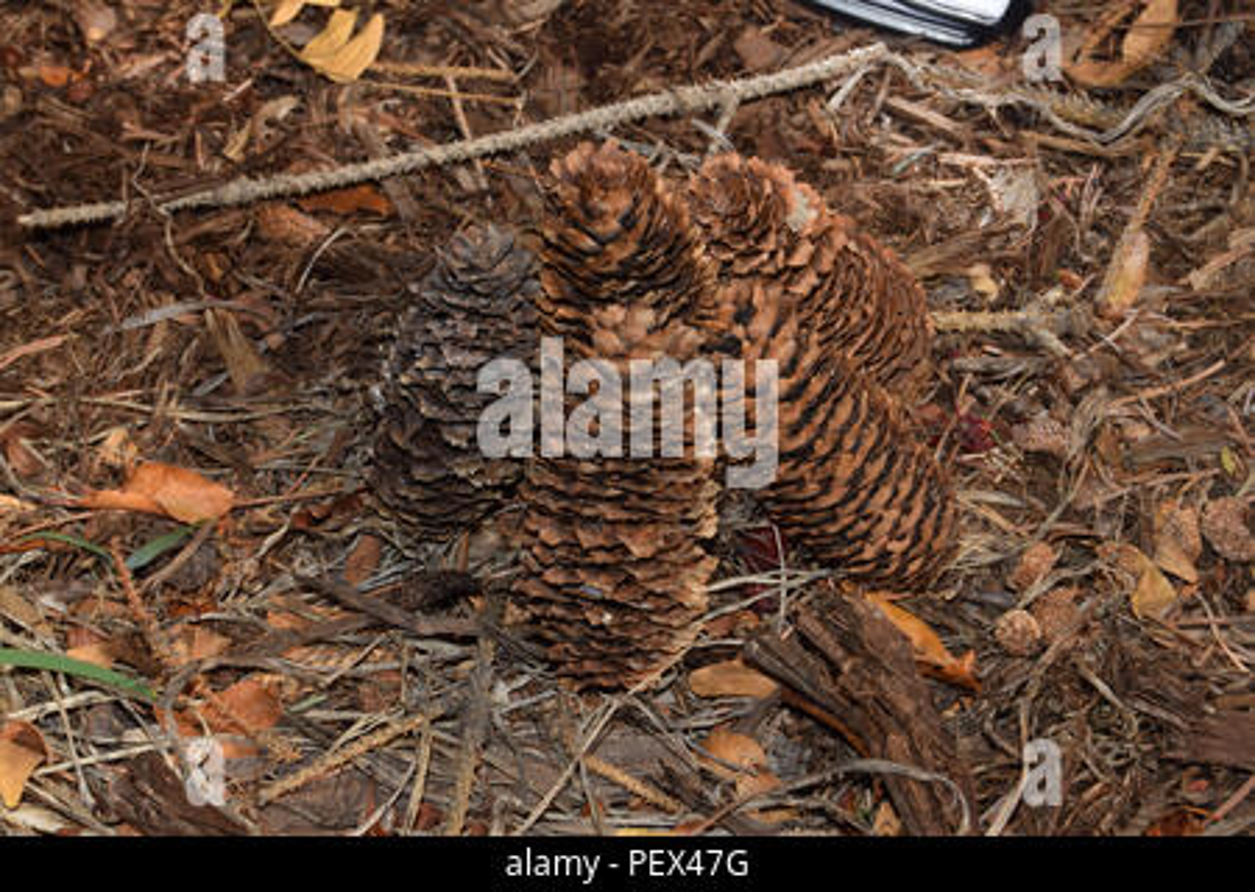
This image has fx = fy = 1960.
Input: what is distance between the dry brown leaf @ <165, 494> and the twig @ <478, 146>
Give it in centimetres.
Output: 13.6 cm.
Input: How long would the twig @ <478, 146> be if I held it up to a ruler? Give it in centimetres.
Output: 25.9 cm.
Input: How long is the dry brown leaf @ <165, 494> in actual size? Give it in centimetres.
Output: 3.9 cm.
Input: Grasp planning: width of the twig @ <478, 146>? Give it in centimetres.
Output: 0.5 cm.
